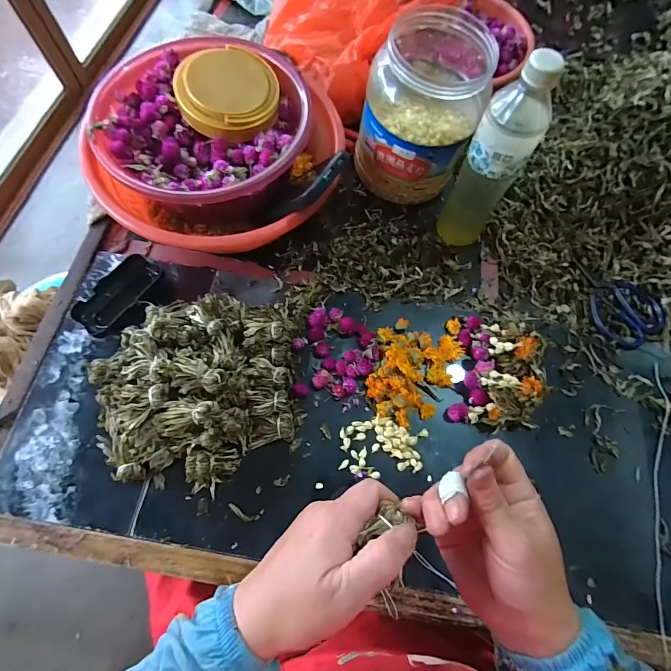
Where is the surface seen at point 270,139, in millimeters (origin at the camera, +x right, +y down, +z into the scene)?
(-75, -227, 443)

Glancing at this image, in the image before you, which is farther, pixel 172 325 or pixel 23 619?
pixel 23 619

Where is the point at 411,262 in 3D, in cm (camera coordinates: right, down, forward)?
(9.9, -9.5, 50.1)

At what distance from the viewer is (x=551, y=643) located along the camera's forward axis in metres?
0.246

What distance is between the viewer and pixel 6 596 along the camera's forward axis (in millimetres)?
891

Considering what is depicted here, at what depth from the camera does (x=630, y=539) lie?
0.401 m

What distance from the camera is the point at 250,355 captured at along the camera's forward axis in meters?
0.434

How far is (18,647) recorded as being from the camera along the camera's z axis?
85.9cm

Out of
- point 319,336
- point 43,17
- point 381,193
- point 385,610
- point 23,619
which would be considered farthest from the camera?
point 43,17

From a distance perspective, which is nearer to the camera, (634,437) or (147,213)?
(634,437)

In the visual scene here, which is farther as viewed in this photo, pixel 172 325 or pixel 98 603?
pixel 98 603

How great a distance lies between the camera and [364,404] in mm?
437

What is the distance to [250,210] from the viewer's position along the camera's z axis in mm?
497

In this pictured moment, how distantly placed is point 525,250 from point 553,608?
0.407 metres

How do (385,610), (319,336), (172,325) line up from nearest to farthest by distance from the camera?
(385,610) < (172,325) < (319,336)

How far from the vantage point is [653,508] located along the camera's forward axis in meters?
0.405

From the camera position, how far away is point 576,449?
0.428 meters

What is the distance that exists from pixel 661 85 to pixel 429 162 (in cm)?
29.1

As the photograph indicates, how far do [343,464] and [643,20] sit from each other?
1016 mm

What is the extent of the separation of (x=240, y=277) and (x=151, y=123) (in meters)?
0.202

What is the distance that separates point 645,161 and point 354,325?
41.6cm

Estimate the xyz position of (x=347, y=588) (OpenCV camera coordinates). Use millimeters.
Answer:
(7, 147, 222)

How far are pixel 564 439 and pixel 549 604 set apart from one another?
234 mm
